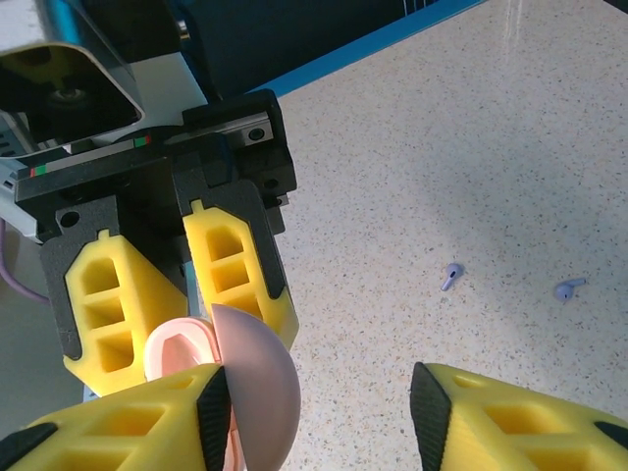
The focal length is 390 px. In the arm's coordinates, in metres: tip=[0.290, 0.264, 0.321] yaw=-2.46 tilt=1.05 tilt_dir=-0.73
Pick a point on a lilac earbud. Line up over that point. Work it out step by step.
Lilac earbud: at (563, 291)
Where the gripper would land: (413, 456)
Error right in the image ~ 0.166 m
Error up in the image ~ 0.137 m
Image right, in the arm's axes = (cos(yaw), sin(yaw)) = (cos(-2.46), sin(-2.46)) = (-0.777, -0.630)
Image up, in the arm's axes = (-sin(yaw), cos(yaw)) = (0.630, -0.777)
Move = error right * image right + error up * image up = 0.166 * (-0.777, -0.630) + 0.137 * (0.630, -0.777) = (-0.043, -0.211) m
New position = tip + move = (0.290, 0.264) + (-0.043, -0.211) = (0.247, 0.053) m
Distance to move = sqrt((-0.043)**2 + (-0.211)**2) = 0.215 m
Lined up before the move (within 0.02 m)? 0.215 >= 0.02, so no
